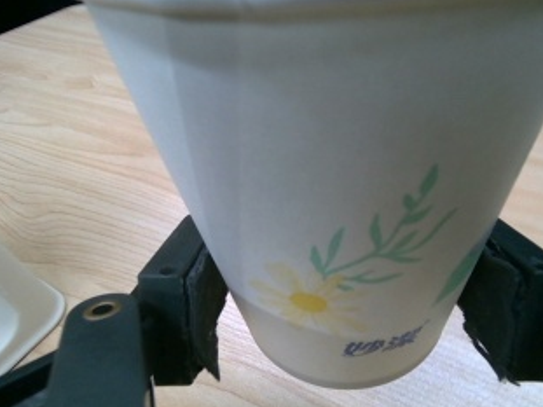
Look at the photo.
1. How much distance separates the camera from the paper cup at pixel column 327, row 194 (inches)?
1.8 inches
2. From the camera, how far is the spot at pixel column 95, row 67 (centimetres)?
42.4 centimetres
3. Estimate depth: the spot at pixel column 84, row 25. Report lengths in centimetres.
52.8 centimetres
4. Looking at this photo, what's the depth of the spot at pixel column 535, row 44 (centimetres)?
3.4 centimetres
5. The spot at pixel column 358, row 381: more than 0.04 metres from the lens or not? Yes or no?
yes
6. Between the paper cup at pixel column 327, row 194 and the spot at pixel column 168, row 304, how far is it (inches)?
1.6 inches
